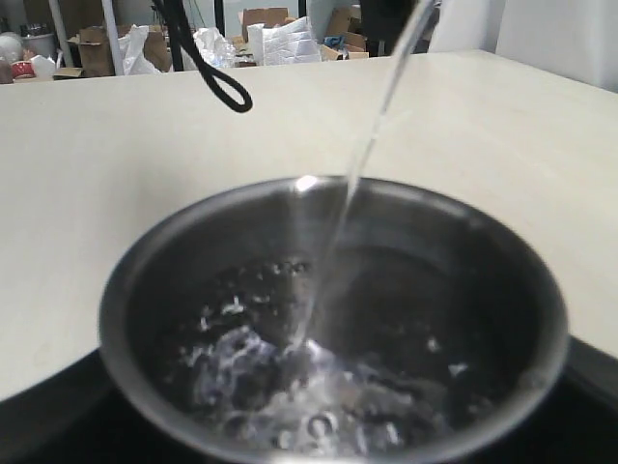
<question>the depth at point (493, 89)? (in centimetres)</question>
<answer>About 46.9 centimeters.</answer>
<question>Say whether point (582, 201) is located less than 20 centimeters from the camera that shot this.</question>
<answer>No</answer>
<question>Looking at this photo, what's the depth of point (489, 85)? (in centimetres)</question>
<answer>Estimated at 47.9 centimeters.</answer>
